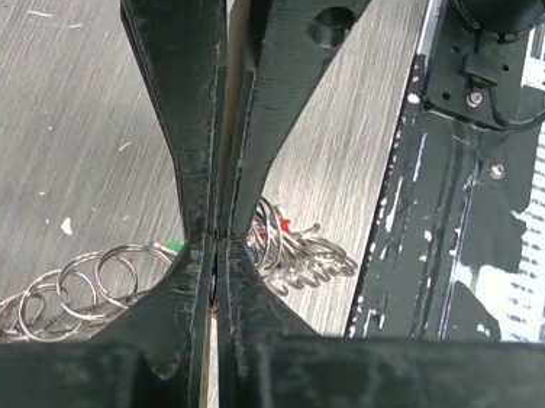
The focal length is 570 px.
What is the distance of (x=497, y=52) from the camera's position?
44.1 cm

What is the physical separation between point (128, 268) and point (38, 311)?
2.38 inches

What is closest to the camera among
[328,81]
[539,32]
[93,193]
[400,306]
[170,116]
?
[170,116]

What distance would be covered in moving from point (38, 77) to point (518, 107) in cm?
35.0

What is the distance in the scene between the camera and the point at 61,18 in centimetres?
38.3

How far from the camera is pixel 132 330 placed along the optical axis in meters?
0.083

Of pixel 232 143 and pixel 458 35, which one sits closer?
pixel 232 143

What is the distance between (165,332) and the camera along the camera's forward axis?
83 millimetres

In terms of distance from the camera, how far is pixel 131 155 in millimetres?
373

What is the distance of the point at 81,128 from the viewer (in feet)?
1.211

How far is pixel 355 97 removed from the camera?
16.50 inches

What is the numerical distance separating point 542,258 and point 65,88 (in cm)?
35.3

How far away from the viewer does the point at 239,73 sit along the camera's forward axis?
0.384 ft

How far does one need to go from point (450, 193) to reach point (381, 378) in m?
0.401

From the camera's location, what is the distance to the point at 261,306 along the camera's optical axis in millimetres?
95

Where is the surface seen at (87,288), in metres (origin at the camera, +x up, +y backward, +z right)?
(-0.053, -0.349, -0.116)

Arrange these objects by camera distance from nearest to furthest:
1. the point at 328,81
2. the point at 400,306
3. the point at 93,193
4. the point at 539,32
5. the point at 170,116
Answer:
the point at 170,116 → the point at 93,193 → the point at 400,306 → the point at 328,81 → the point at 539,32

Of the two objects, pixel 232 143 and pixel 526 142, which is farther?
pixel 526 142

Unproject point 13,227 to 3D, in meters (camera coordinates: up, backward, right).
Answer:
(-0.015, -0.346, -0.164)

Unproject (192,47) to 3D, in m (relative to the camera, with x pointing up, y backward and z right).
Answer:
(0.029, -0.104, -0.015)

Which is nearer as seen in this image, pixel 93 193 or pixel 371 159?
pixel 93 193

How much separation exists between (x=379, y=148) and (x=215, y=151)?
0.983 feet

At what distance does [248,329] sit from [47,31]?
1.178 ft
